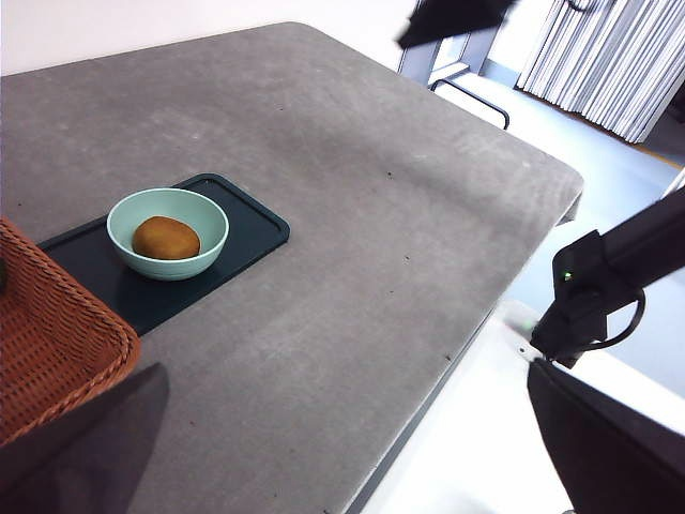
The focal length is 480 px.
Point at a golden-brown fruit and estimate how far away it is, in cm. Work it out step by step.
Pixel: (167, 238)
Edges: (133, 238), (198, 238)
Span in the image = 198 - 133 = 65 px
Actual span ≈ 6.8 cm
Depth = focal length × actual span / span in the image = 480 × 6.8 / 65 = 50.2 cm
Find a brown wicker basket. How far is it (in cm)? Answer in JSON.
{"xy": [54, 333], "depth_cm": 44.3}
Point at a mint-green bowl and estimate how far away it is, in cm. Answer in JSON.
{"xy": [171, 269], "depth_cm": 49.6}
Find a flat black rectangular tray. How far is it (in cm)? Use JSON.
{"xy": [252, 231], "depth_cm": 62.5}
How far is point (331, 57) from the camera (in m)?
1.091
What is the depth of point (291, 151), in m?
0.785
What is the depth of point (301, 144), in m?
0.808
